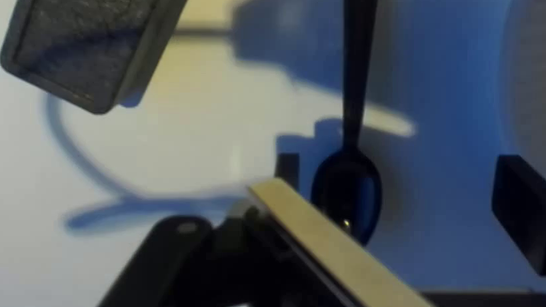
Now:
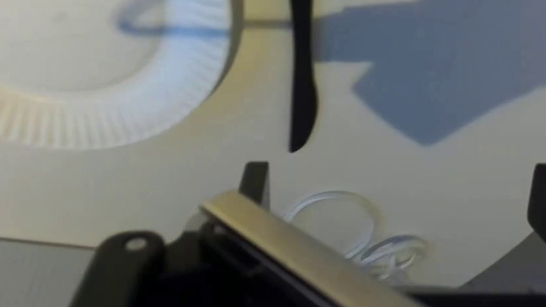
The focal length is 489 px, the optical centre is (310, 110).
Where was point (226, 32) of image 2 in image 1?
out of view
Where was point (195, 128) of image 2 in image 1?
out of view
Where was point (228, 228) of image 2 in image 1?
on the gripper
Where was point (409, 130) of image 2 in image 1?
out of view
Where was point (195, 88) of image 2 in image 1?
out of view
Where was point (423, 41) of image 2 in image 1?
out of view
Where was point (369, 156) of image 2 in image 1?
out of view
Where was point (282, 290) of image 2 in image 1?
on the gripper
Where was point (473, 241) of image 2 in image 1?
out of view
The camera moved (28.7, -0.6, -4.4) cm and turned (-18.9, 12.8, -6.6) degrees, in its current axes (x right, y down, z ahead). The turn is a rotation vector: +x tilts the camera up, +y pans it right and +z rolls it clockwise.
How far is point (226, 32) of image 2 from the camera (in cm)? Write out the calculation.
Same point in image 1: out of view, so can't triangulate
Estimated depth ≈ 28.3 cm
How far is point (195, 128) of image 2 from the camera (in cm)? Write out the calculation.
Same point in image 1: out of view, so can't triangulate
Estimated depth ≈ 36.6 cm
